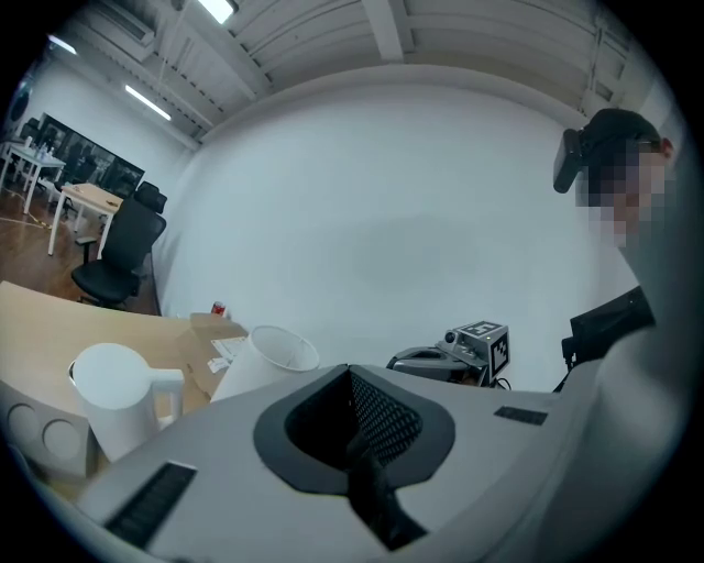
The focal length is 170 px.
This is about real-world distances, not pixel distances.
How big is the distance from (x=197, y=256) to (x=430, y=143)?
1.611 m

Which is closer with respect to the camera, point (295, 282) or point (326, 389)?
point (326, 389)

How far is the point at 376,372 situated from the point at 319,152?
1.008m

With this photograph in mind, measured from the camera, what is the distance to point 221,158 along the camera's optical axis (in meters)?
1.368

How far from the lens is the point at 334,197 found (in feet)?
2.072

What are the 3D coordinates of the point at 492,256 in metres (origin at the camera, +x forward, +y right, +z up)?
(0.414, 0.427, 0.073)

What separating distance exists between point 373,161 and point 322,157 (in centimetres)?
28.9

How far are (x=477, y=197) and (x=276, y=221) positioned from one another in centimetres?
82.7

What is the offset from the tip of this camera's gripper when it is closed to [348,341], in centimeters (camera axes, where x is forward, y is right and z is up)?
(38.1, -1.9, -13.4)

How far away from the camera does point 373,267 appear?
1.696ft

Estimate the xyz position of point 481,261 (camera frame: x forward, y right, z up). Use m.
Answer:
(0.422, 0.387, 0.059)

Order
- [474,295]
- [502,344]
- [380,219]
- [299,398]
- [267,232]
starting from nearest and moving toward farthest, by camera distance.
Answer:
[299,398], [502,344], [474,295], [380,219], [267,232]

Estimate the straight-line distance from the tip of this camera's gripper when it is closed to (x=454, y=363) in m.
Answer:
0.143

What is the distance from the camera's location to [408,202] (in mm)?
523

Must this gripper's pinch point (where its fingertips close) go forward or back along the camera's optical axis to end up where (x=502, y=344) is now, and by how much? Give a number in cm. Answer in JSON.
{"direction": "forward", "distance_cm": 5.8}

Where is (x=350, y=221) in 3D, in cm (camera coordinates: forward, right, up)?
(58.1, -0.5, 21.5)

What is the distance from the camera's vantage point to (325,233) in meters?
0.606

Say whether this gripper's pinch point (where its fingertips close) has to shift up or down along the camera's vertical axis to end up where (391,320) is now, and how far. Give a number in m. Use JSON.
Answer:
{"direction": "down", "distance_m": 0.063}

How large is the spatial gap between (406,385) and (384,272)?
446mm

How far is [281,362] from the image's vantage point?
0.845 ft

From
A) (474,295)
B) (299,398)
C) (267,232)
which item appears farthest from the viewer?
(267,232)

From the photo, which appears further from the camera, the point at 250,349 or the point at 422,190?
the point at 422,190

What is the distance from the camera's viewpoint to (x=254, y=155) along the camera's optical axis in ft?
3.392

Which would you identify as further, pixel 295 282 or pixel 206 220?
pixel 206 220

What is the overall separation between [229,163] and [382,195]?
1710 mm

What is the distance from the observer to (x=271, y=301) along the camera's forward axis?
24.56 inches

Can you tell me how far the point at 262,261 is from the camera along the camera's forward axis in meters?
0.691
